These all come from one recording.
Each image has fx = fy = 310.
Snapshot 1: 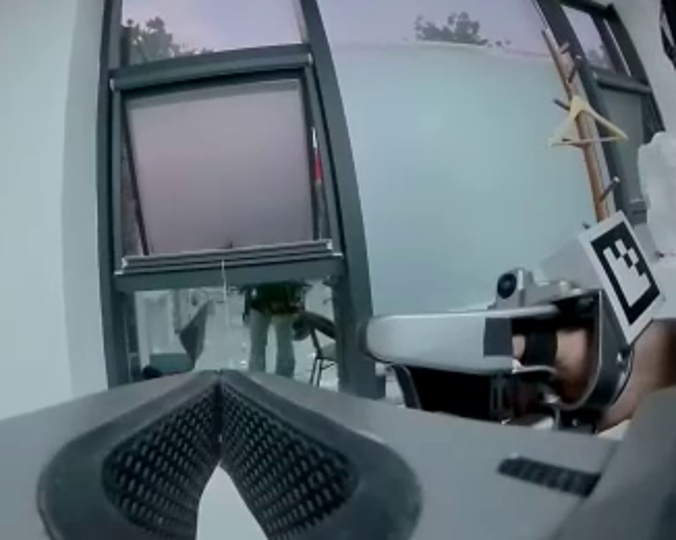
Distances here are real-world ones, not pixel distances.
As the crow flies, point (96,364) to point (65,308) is 0.28 m.
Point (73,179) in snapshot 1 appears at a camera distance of 0.72 m.
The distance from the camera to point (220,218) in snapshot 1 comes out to 1.22 m.
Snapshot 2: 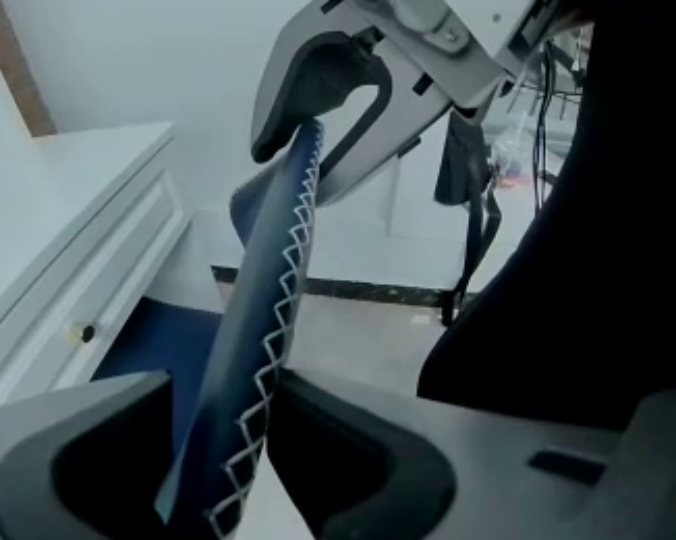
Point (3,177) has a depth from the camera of 0.27 m.
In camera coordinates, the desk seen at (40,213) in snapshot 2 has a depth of 0.23 m.
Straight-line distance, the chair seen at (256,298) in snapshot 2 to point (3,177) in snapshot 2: 0.51 m.
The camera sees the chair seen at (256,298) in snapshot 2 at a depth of 0.11 m.
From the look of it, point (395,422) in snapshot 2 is 0.08 m from the camera.
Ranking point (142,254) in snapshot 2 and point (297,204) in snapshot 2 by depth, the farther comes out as point (142,254) in snapshot 2.
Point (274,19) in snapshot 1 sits 1.20 m from the camera.
